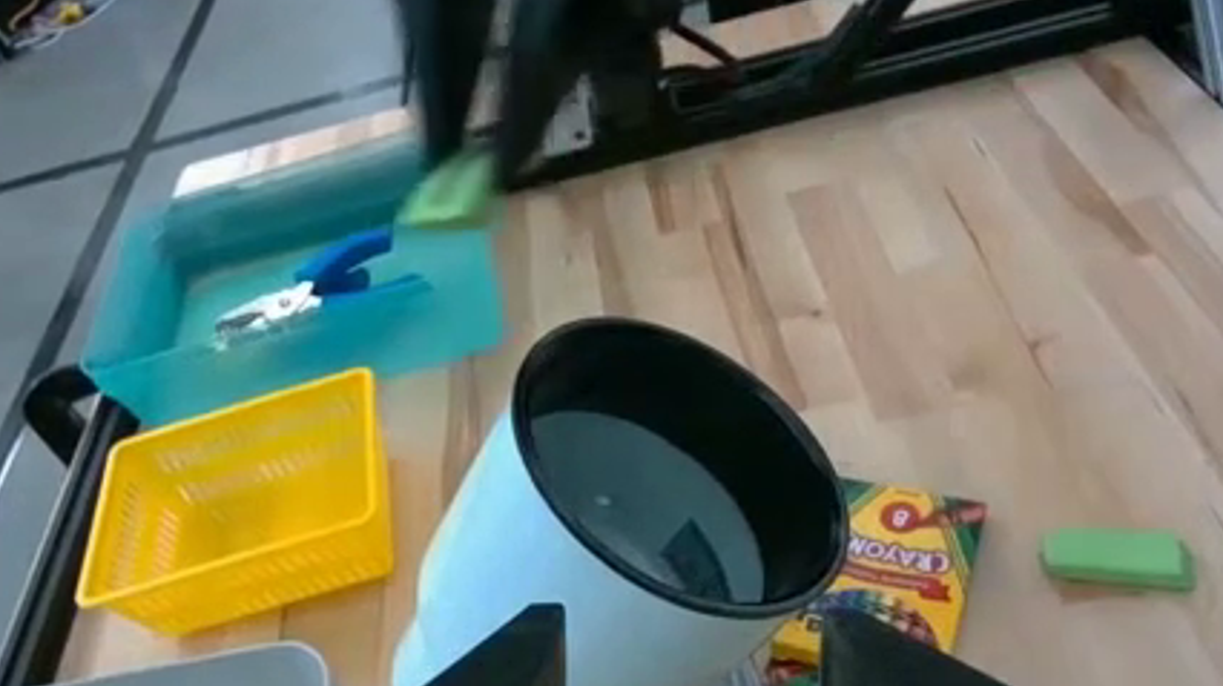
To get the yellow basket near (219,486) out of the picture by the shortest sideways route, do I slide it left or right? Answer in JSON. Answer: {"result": "left"}
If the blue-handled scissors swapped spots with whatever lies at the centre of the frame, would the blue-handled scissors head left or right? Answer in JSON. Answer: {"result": "right"}
